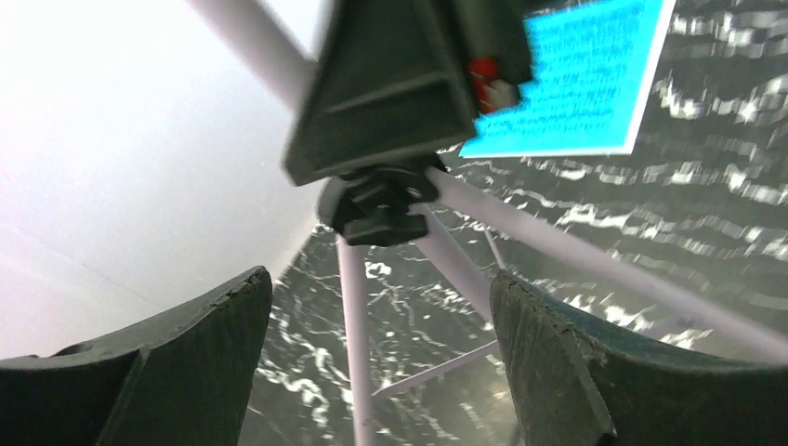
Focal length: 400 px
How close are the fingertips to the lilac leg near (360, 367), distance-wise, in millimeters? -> 110 millimeters
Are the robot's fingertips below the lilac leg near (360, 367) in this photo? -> no
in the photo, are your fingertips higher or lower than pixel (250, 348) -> higher
